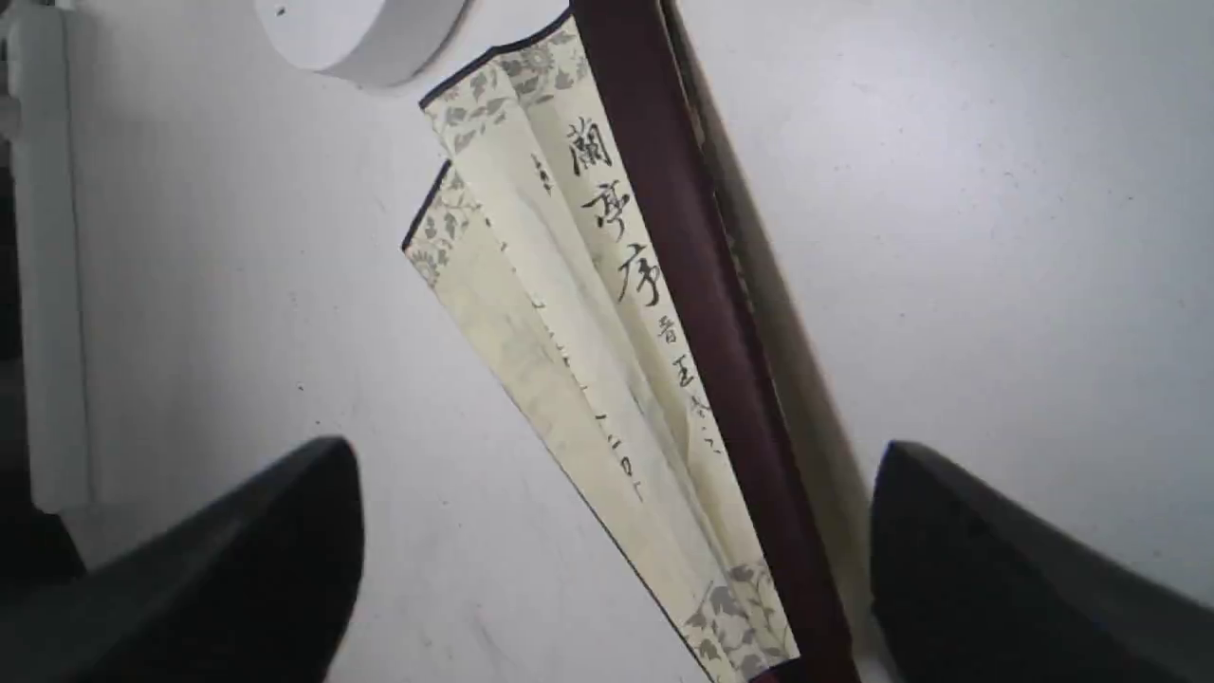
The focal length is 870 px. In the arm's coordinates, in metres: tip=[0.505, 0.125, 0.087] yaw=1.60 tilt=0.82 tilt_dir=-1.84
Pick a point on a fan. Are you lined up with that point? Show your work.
Fan: pixel (607, 313)
Where the gripper would land if it went straight down: (936, 395)
Offset right in the image ≈ -0.085 m
Offset up in the image ≈ 0.009 m
Image right, in the arm's axes = (cos(yaw), sin(yaw)) = (cos(1.60), sin(1.60)) = (-0.029, 1.000)
Image up, in the arm's axes = (-sin(yaw), cos(yaw)) = (-1.000, -0.029)
Move = offset right × image right + offset up × image up = -0.085 × (-0.029, 1.000) + 0.009 × (-1.000, -0.029) = (-0.007, -0.085) m
New position = tip + move = (0.505, 0.125) + (-0.007, -0.085) = (0.498, 0.040) m
Distance to move = √((-0.007)² + (-0.085)²) = 0.085 m
Lined up (within 0.02 m)? 0.085 ≥ 0.02, so no
